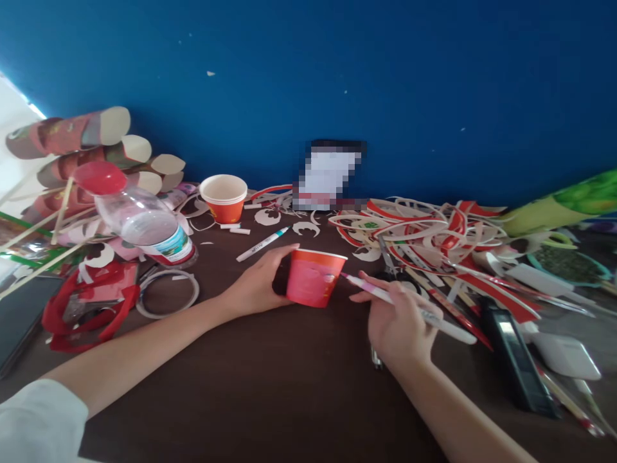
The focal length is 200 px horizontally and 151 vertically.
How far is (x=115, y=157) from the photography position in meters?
0.209

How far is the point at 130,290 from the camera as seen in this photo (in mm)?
205

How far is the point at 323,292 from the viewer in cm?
26.6

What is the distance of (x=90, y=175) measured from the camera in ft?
0.350

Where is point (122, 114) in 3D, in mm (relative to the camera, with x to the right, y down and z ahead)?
(-238, -208, 210)

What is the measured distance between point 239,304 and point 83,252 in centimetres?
29.3

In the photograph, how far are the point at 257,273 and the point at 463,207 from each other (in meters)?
0.363

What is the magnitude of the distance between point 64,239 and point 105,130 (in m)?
0.227

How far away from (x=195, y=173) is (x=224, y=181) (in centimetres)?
10.2

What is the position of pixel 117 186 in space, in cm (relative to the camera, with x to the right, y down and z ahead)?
(-14.4, -4.7, 12.2)

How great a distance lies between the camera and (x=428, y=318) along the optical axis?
9.73 inches

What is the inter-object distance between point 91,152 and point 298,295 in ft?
1.354

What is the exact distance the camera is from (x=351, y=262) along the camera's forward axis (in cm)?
37.4

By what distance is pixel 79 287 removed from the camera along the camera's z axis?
213 mm

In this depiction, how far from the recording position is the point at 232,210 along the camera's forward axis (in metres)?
0.335

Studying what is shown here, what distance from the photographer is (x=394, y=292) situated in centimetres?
24.9

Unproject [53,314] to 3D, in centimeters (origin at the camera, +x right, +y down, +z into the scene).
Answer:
(-31.9, 14.4, 17.8)
